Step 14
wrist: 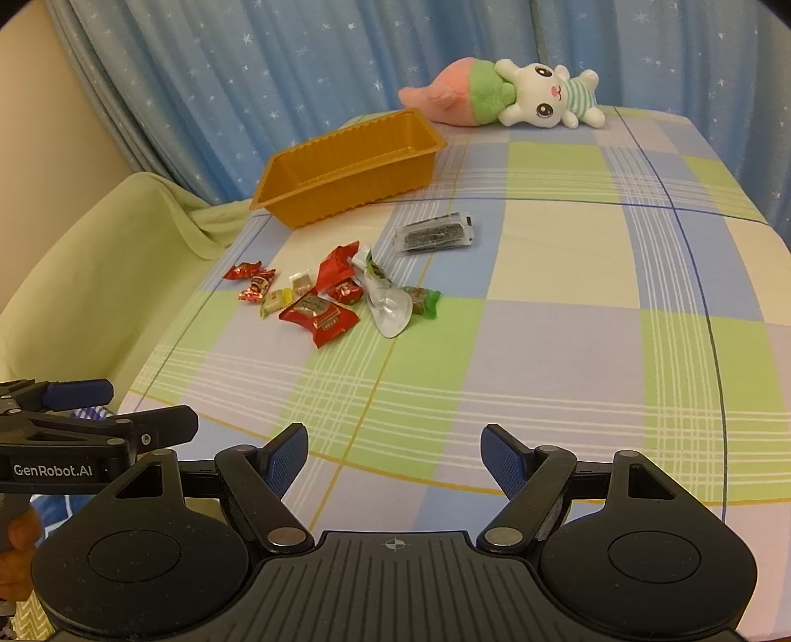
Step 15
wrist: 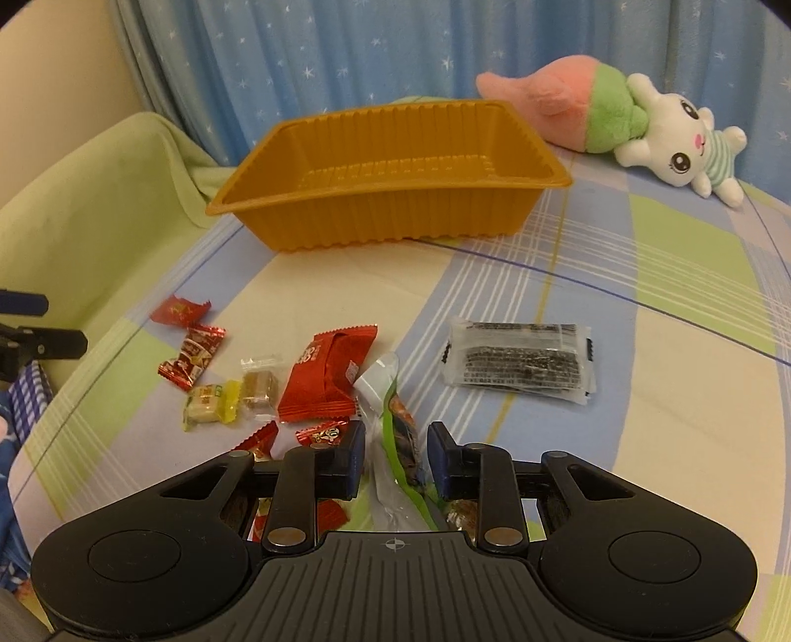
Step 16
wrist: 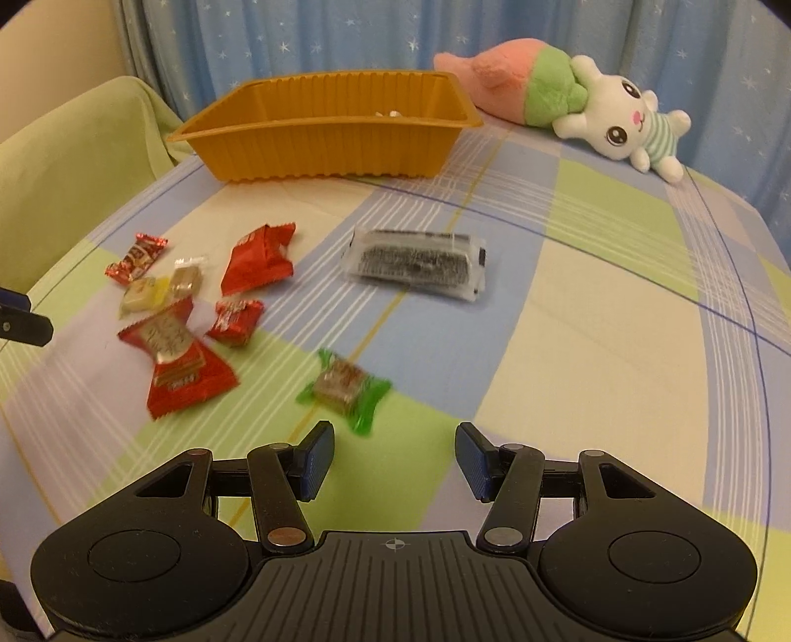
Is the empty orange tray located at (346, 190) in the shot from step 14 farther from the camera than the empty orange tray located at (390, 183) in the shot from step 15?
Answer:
Yes
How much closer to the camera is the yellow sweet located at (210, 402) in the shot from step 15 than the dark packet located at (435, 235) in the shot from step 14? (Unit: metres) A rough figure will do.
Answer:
0.18
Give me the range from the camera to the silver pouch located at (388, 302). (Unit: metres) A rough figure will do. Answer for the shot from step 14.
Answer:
0.34
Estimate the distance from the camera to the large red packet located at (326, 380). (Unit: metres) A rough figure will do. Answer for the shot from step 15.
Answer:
0.20
